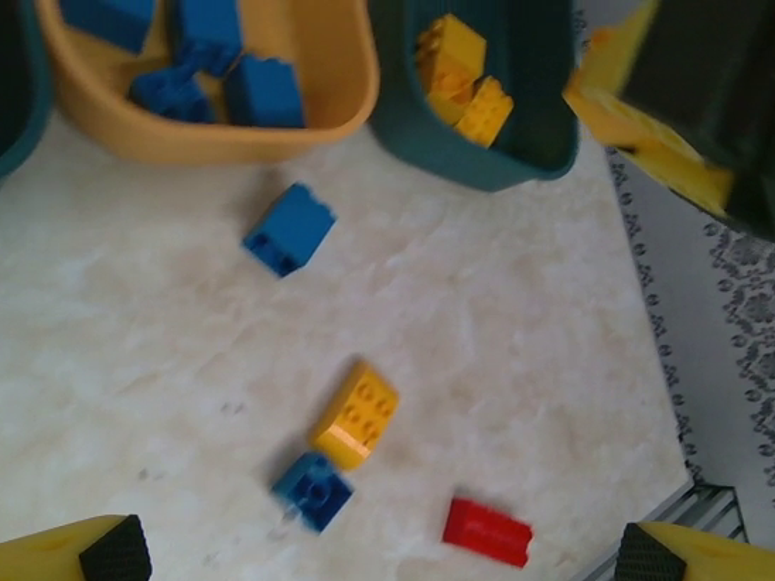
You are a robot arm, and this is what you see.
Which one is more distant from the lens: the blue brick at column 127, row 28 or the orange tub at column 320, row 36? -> the orange tub
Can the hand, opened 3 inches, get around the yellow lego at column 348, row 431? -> yes
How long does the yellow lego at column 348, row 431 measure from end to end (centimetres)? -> 5.7 centimetres
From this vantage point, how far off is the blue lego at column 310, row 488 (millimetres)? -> 302 millimetres
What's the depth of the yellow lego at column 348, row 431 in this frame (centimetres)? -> 32.3 centimetres
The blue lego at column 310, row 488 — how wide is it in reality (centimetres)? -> 3.5 centimetres
